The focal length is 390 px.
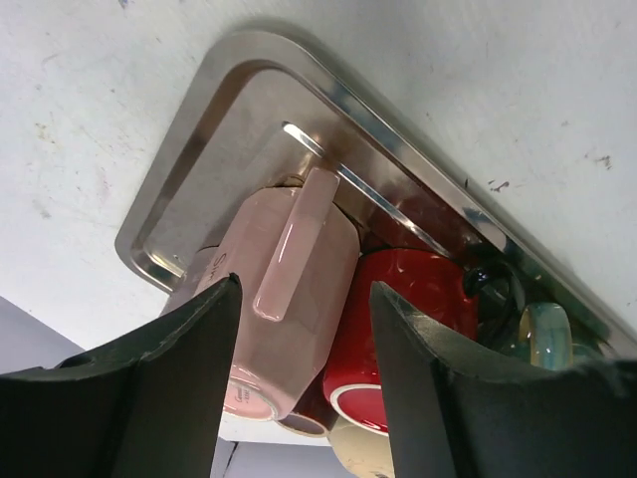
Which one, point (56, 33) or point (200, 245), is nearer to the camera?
point (56, 33)

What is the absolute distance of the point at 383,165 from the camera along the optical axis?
20.2 cm

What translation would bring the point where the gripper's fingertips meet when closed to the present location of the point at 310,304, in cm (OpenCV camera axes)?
(0.2, 1.2, 4.0)

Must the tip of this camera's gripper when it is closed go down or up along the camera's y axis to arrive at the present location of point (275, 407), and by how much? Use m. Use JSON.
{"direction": "down", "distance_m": 0.059}

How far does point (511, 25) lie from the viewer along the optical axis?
0.14 m

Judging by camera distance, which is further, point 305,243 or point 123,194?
point 123,194

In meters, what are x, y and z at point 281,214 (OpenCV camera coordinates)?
(-0.018, -0.015, 0.204)

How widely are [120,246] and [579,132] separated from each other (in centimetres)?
31.0

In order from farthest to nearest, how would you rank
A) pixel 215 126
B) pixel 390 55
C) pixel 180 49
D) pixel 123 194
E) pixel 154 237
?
pixel 154 237, pixel 123 194, pixel 215 126, pixel 180 49, pixel 390 55

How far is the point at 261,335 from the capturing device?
17.1 centimetres

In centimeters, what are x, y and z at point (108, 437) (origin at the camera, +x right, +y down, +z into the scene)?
(-3.3, 3.1, 6.1)

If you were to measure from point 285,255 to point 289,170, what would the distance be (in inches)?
2.58

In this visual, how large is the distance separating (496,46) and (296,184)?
0.394 feet

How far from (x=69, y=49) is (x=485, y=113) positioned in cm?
21.3

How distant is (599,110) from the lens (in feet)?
0.51

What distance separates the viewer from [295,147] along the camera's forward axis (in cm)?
20.9

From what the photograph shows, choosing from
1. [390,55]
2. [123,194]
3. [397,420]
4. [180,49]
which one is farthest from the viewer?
[123,194]

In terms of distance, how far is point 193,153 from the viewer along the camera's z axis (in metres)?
0.23

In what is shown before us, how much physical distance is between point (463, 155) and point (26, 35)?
236mm

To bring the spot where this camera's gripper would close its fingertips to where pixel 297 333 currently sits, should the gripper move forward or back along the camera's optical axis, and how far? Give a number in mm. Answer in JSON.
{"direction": "forward", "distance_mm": 32}

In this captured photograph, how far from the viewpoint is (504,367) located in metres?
0.07

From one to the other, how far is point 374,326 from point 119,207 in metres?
0.23

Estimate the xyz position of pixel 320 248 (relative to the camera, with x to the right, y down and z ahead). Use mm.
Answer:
(2, 3, 201)

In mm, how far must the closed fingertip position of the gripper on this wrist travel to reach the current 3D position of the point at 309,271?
43

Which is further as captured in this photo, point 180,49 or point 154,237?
point 154,237

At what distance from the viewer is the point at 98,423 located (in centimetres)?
5.7

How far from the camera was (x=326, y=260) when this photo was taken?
0.20 meters
